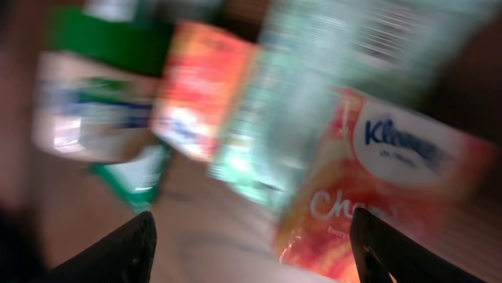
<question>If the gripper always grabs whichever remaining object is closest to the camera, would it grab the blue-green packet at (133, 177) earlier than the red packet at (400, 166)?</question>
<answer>no</answer>
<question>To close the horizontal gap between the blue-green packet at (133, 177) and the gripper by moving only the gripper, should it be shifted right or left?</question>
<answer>left</answer>
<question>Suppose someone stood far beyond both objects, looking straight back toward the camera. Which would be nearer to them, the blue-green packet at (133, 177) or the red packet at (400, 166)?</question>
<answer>the blue-green packet</answer>
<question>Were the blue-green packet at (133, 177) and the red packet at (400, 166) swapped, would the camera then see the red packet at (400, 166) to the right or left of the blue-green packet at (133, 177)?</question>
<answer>left</answer>
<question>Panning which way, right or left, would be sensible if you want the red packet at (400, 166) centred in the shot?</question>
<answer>right</answer>
